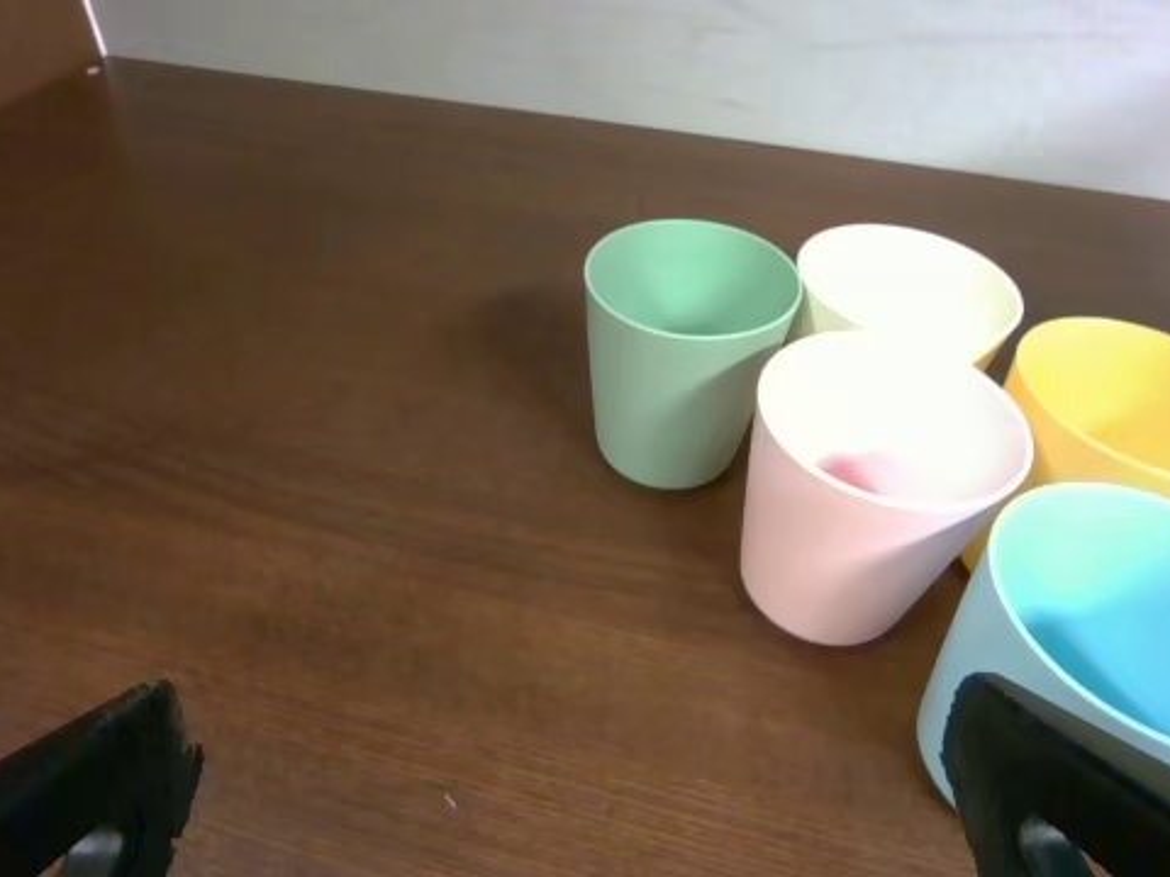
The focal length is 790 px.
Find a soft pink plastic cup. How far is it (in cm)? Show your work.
Location: (893, 449)
Opposite edges: (746, 588), (949, 361)
Span in pixels = sqrt((949 - 746)^2 + (588 - 361)^2) = 305 px
Physical span: about 9.8 cm
Depth = focal length * physical span / span in pixels = 790 * 9.8 / 305 = 25.4 cm
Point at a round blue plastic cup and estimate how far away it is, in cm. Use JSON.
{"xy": [1137, 612], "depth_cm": 22.0}
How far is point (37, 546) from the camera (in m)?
0.28
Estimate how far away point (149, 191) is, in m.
0.48
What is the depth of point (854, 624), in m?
0.26
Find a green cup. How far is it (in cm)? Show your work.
Location: (691, 281)
Opposite edges: (693, 220), (693, 486)
Span in pixels = 486 - 220 = 266 px
Physical span: about 10.2 cm
Depth = focal length * physical span / span in pixels = 790 * 10.2 / 266 = 30.3 cm
